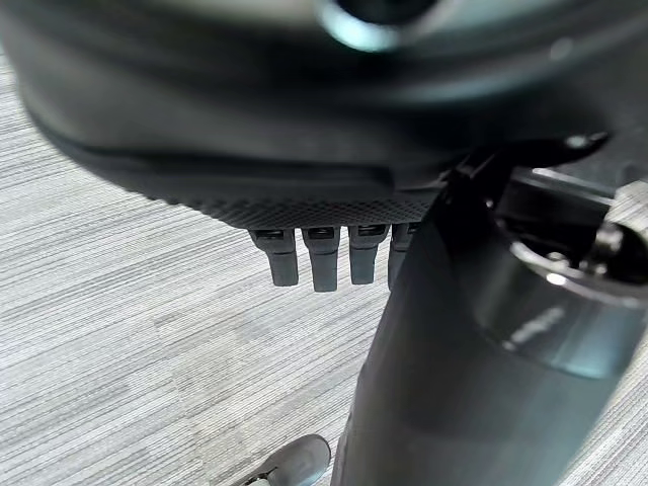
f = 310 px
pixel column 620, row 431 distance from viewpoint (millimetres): 615
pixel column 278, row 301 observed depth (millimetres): 587
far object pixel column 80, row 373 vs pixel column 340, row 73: pixel column 80, row 373
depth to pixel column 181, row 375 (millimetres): 523
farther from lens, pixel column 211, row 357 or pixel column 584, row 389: pixel column 211, row 357
